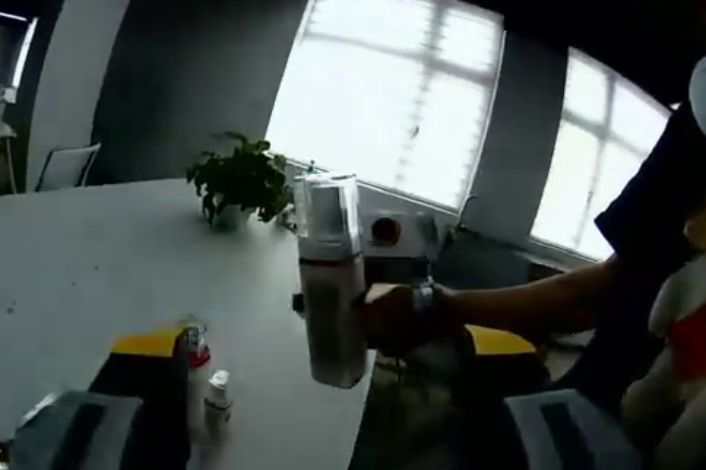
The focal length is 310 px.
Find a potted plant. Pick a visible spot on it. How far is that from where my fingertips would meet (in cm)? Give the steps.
Where the fingertips would meet: at (316, 311), depth ≈ 12.4 cm
Potted plant: at (240, 183), depth ≈ 101.3 cm
Ahead = object depth − fingertip depth = 101.3 − 12.4 = 88.9 cm
Right of the fingertips ≈ -27.5 cm
Down from the fingertips ≈ -8.2 cm
Distance = √(ahead² + right² + down²) = √(88.9² + (-27.5)² + (-8.2)²) = 93.4 cm
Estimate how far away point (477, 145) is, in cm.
232.7
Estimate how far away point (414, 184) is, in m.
2.485
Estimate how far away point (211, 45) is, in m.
2.677
